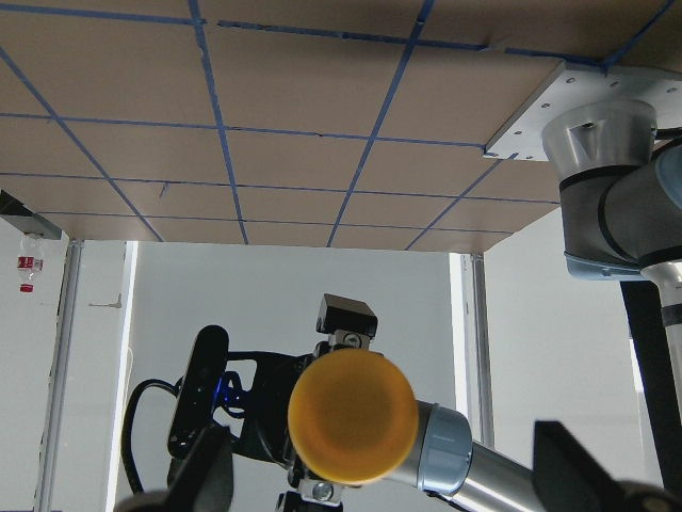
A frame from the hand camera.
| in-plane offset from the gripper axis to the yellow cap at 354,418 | Left: 0.7 cm, down: 3.2 cm. |
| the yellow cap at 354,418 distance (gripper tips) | 8.8 cm. |
